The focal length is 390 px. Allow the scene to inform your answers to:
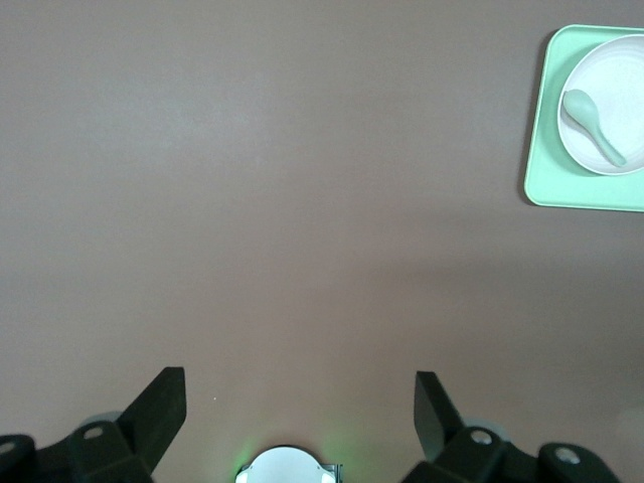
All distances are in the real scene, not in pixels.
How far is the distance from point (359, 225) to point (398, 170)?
10.8 centimetres

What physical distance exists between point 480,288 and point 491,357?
5.25 inches

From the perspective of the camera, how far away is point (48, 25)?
1.895 ft

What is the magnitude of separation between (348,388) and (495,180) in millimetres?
439

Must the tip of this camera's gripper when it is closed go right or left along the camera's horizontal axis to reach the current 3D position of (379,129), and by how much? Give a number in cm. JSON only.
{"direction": "right", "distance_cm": 9.6}

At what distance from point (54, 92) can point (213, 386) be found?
1.805 ft

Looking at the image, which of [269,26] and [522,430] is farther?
[522,430]

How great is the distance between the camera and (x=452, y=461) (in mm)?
94

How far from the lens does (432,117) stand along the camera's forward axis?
0.605m

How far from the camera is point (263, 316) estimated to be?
26.61 inches

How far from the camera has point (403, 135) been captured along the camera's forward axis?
61.1 cm

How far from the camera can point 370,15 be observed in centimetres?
57.4

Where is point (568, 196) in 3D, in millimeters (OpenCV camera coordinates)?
(393, -79, 626)

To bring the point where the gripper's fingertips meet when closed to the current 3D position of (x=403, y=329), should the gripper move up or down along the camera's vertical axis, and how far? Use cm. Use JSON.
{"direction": "down", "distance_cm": 8.4}

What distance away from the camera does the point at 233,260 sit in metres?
0.655

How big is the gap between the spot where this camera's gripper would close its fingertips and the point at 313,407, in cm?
59.7

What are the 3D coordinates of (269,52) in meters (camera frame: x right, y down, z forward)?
(-0.085, -0.291, 0.586)

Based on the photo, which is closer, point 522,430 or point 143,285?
point 143,285

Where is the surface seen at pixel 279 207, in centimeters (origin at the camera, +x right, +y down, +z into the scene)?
(-7.5, -6.2, 63.6)

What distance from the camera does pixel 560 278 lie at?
660 mm

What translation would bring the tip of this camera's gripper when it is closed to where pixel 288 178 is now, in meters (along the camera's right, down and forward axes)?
(-0.049, -0.170, 0.462)

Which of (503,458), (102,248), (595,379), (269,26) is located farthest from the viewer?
(595,379)

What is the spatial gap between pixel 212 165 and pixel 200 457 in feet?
1.795

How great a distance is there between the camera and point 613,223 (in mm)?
641

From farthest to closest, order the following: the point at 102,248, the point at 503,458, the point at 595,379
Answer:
the point at 595,379, the point at 102,248, the point at 503,458

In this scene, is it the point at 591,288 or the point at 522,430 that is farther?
the point at 522,430

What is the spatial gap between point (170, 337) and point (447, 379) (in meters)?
0.499
